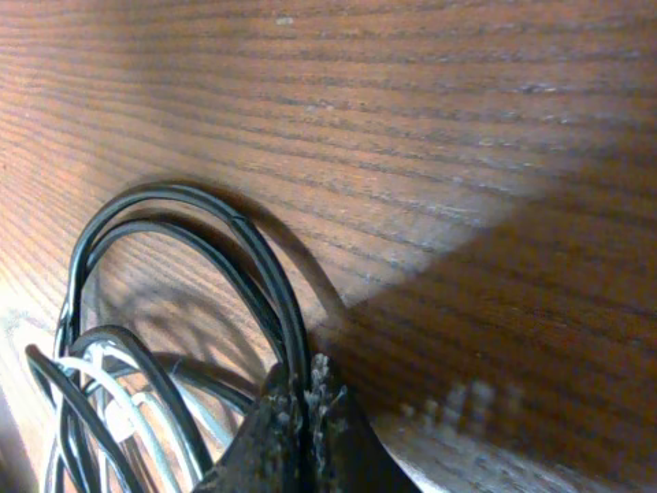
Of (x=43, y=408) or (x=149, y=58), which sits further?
(x=43, y=408)

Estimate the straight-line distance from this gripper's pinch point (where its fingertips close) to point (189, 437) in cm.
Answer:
5.1

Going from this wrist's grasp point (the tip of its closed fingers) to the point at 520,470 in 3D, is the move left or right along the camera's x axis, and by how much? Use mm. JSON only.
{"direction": "right", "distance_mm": 38}

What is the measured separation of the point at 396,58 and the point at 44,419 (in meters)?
0.281

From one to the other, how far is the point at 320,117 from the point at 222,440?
9.8cm

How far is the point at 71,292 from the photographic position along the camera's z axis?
16.4 centimetres

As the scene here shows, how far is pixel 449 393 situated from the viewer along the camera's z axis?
0.080 meters

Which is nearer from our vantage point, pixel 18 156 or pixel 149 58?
pixel 149 58

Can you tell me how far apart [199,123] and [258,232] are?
33mm

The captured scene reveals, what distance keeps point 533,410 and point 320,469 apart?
0.115 ft

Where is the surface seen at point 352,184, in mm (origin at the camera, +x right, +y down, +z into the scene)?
(4, -12, 84)

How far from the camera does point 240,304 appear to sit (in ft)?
0.369

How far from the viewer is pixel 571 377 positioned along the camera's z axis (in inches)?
2.64

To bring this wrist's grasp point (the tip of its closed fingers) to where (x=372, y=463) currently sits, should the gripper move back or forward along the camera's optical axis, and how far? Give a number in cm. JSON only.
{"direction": "back", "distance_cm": 3.3}

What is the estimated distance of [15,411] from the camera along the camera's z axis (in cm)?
28.5

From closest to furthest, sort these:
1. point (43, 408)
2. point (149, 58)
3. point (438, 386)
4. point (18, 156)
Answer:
1. point (438, 386)
2. point (149, 58)
3. point (18, 156)
4. point (43, 408)

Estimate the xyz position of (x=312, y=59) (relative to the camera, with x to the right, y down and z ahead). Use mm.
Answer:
(-3, -36, 85)

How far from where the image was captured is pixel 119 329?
0.140 meters

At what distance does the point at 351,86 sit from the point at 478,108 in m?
0.024

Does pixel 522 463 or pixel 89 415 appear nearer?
pixel 522 463

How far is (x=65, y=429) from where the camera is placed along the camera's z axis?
0.526ft

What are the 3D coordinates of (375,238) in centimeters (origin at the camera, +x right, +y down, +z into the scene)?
(0.9, -0.1, 8.3)

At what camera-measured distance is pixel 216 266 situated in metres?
0.112

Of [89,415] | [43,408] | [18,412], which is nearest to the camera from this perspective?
[89,415]

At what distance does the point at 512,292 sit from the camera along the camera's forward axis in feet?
0.230

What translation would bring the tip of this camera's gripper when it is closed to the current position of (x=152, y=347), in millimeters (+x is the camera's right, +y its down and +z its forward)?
(-54, 0, 53)
